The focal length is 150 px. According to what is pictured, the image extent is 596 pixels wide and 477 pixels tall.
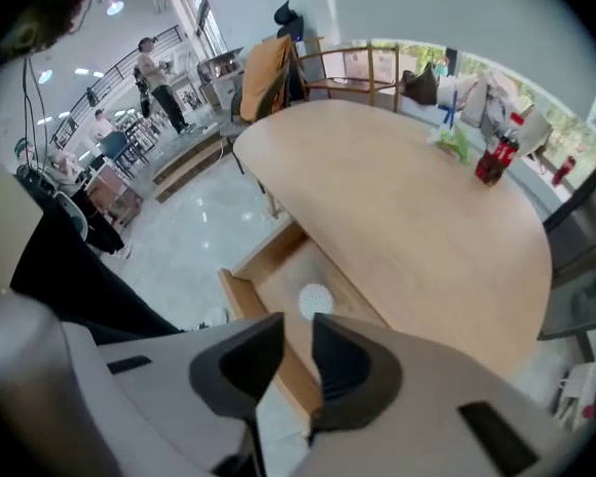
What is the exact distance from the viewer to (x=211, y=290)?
29.92 inches

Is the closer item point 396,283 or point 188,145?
point 396,283

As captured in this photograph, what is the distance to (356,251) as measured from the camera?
0.216 meters

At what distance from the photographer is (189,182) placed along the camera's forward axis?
4.642 feet

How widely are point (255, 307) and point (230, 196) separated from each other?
3.313 feet

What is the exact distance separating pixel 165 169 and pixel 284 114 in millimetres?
1739

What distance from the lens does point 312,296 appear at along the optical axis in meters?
0.308

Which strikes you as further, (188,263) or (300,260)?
(188,263)

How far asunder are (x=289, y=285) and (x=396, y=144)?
428 millimetres

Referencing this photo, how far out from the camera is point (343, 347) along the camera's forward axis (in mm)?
69

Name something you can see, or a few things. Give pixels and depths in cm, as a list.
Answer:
- open wooden drawer (239, 288): 31.3 cm

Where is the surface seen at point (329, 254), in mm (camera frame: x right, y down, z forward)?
(46, 23, 225)

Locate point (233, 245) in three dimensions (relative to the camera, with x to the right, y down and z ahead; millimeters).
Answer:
(-376, 39, 872)

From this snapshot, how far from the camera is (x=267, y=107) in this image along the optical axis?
618mm

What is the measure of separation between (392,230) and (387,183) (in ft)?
0.341

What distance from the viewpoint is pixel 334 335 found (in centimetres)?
7.6

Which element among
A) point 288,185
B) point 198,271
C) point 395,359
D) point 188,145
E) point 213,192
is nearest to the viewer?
point 395,359

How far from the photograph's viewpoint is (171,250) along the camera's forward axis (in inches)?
38.79
